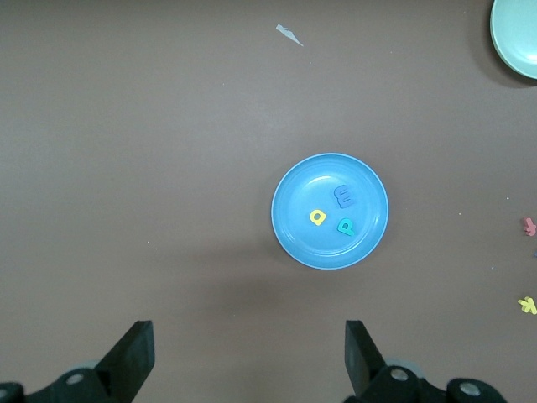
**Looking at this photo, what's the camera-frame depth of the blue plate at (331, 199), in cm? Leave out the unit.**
56.2

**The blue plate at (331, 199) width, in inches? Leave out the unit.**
7.8

